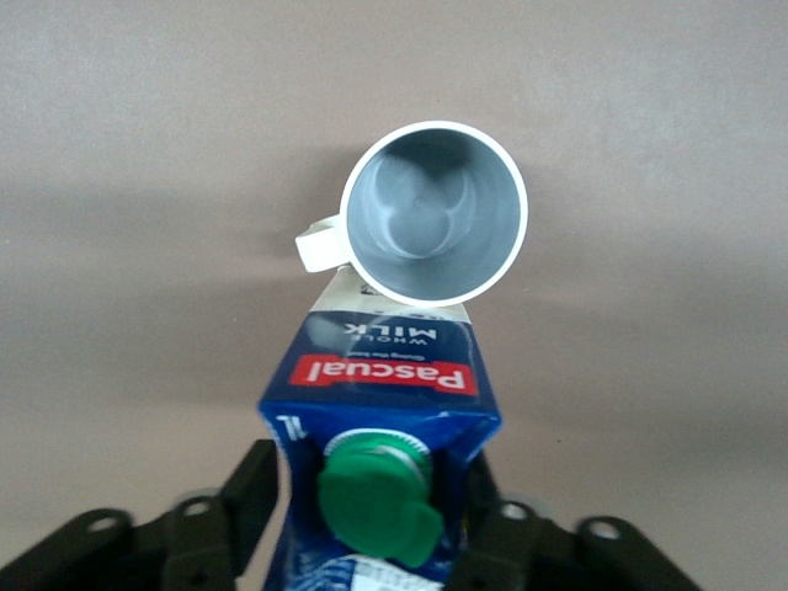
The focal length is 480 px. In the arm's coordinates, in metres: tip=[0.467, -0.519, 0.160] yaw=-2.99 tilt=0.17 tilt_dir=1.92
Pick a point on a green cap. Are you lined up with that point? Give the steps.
Green cap: at (373, 483)
Going straight down, the gripper lands at: (367, 481)
Offset right in the image ≈ 0.004 m
Offset up in the image ≈ 0.024 m
Image right, in the arm's axes = (cos(yaw), sin(yaw)) = (cos(-2.99), sin(-2.99)) = (-0.989, -0.151)
Image up, in the arm's axes = (-sin(yaw), cos(yaw)) = (0.151, -0.989)
Move = offset right × image right + offset up × image up = 0.004 × (-0.989, -0.151) + 0.024 × (0.151, -0.989) = (0.000, -0.024) m
Target = tip + move = (0.467, -0.519) + (0.000, -0.024) = (0.467, -0.543) m
Distance to move = √(0.000² + (-0.024)²) = 0.024 m
Lined up (within 0.02 m)? 0.024 ≥ 0.02, so no
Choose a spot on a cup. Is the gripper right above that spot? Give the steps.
Cup: at (431, 222)
Going straight down, the gripper lands at: (367, 481)
Offset right in the image ≈ 0.038 m
Offset up in the image ≈ 0.074 m
Image right, in the arm's axes = (cos(yaw), sin(yaw)) = (cos(-2.99), sin(-2.99)) = (-0.989, -0.151)
Image up, in the arm's axes = (-sin(yaw), cos(yaw)) = (0.151, -0.989)
Move = offset right × image right + offset up × image up = 0.038 × (-0.989, -0.151) + 0.074 × (0.151, -0.989) = (-0.026, -0.079) m
Target = tip + move = (0.467, -0.519) + (-0.026, -0.079) = (0.441, -0.598) m
Distance to move = √((-0.026)² + (-0.079)²) = 0.083 m
Lined up (within 0.02 m)? 0.083 ≥ 0.02, so no
